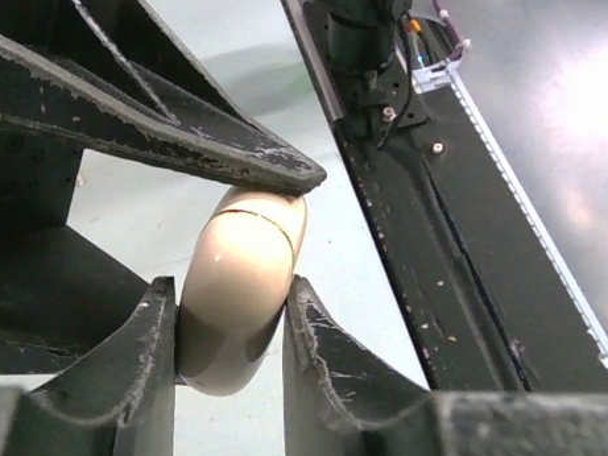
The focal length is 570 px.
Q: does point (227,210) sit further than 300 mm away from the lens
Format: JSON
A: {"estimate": false}
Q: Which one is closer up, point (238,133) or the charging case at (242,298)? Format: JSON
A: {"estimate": "charging case at (242,298)"}
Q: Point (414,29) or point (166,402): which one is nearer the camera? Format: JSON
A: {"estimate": "point (166,402)"}
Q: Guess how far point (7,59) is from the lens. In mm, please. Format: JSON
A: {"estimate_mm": 99}
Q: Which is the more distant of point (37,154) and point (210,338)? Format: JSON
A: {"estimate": "point (37,154)"}
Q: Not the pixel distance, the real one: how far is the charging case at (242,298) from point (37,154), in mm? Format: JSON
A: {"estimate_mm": 85}
